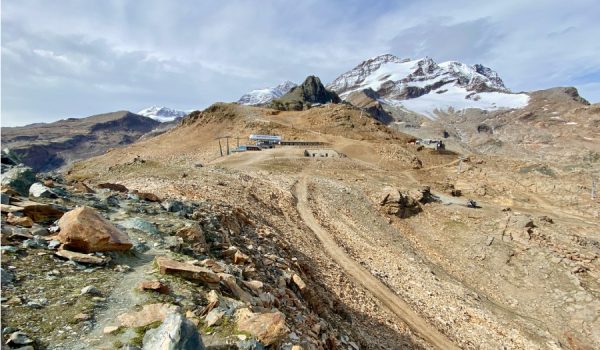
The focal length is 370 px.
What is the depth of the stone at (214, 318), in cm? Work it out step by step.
Endpoints: (219, 308), (208, 326)
Actual span ≈ 35.3 cm
Apparent span = √((219 − 208)² + (326 − 308)²) = 21 px
Depth = focal length × actual span / apparent span = 370 × 35.3 / 21 = 622.0 cm
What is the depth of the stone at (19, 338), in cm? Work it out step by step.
Endpoints: (8, 336), (33, 342)
Actual span ≈ 33.3 cm
Apparent span = √((33 − 8)² + (342 − 336)²) = 26 px
Depth = focal length × actual span / apparent span = 370 × 33.3 / 26 = 473.9 cm
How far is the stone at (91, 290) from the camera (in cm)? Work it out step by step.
Endpoints: (80, 291), (101, 293)
Actual span ≈ 36.3 cm
Apparent span = √((101 − 80)² + (293 − 291)²) = 21 px
Depth = focal length × actual span / apparent span = 370 × 36.3 / 21 = 639.6 cm
